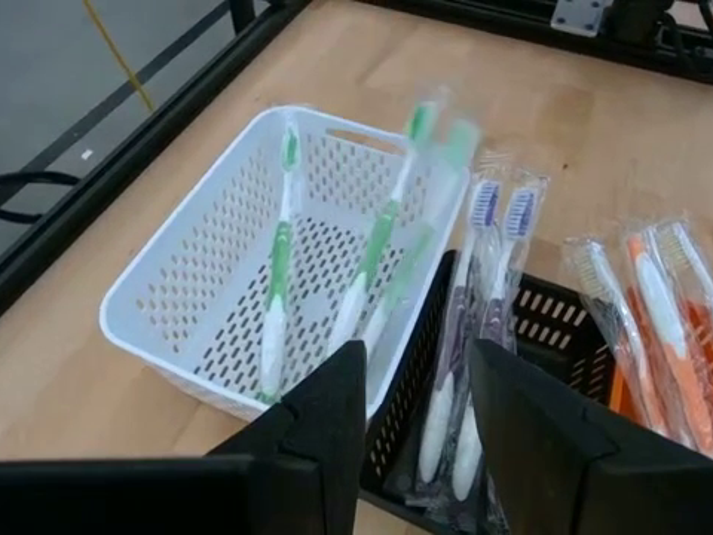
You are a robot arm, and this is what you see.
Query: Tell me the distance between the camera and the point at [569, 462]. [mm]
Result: Close to 62 mm.
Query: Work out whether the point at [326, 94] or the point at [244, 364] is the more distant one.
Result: the point at [326, 94]
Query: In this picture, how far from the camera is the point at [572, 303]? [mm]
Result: Close to 280 mm.
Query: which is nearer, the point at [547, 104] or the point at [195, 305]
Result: That would be the point at [195, 305].
